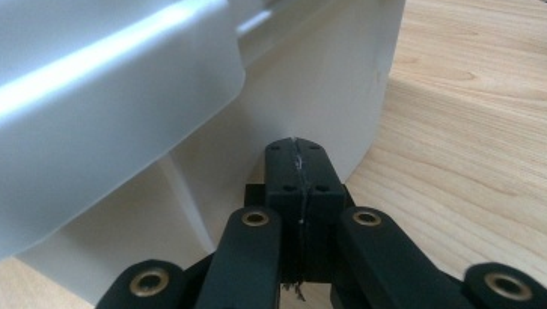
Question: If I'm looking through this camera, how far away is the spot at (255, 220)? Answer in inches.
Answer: 2.9 inches

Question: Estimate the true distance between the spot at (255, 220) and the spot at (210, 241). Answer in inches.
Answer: 1.0 inches

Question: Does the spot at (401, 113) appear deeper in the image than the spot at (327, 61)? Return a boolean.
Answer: true

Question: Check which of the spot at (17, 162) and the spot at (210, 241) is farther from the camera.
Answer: the spot at (210, 241)

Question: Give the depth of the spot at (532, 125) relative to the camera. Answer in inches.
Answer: 8.1 inches

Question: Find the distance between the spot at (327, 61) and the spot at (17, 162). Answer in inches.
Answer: 3.5 inches

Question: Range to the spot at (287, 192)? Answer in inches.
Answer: 3.1 inches

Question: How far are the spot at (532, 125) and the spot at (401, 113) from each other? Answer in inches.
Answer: 2.9 inches

